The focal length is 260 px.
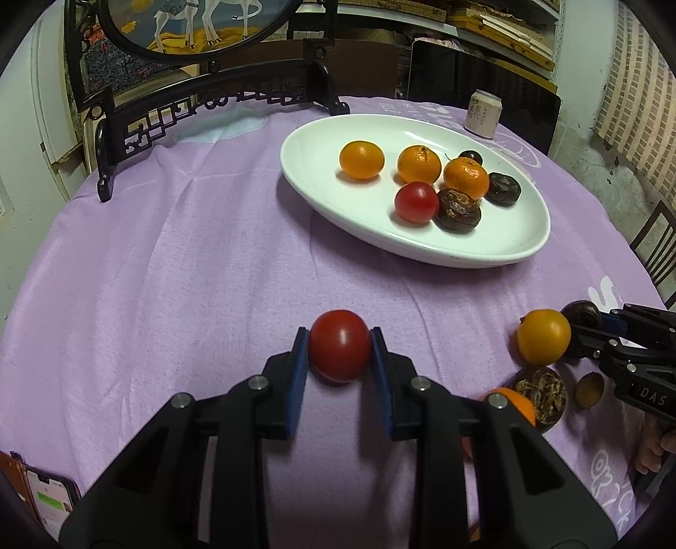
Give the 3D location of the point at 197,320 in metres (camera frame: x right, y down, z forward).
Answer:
(-0.081, 0.030, 0.131)

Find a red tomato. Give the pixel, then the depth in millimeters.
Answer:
(416, 202), 168 millimeters

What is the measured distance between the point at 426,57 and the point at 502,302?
2.962 meters

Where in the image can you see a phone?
[46, 502]

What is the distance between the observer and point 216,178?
0.231 m

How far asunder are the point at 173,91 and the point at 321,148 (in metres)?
0.241

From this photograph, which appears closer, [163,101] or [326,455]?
[326,455]

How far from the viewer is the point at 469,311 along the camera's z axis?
146mm

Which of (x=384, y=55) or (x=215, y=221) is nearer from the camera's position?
(x=215, y=221)

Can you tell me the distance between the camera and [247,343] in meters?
0.126

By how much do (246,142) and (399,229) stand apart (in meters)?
0.238

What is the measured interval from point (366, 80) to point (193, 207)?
100.4cm

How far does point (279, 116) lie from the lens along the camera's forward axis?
36.2 centimetres

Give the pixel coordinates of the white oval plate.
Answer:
(507, 249)

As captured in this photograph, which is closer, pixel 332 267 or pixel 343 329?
pixel 343 329

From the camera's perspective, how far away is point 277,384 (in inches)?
3.18

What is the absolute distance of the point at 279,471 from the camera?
3.38 inches

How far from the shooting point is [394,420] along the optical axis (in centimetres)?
6.6

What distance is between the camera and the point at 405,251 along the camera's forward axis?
0.140m

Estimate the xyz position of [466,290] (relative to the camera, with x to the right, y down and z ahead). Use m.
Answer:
(0.085, 0.015, 0.157)
